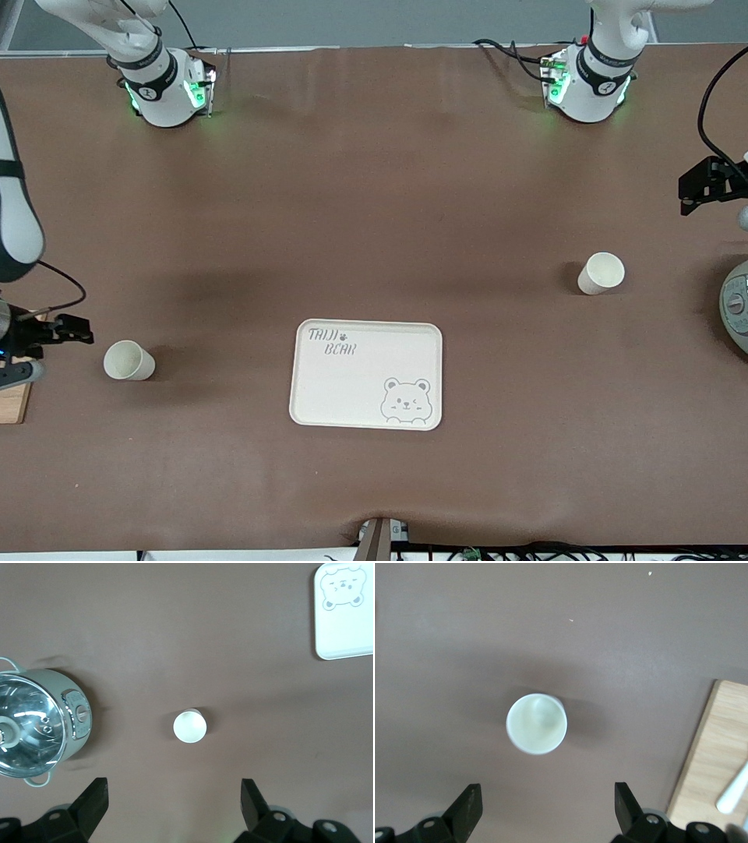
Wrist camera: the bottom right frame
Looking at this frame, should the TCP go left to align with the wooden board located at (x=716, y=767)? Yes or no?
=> no
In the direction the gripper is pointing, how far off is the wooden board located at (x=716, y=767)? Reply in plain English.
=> About 0.163 m.
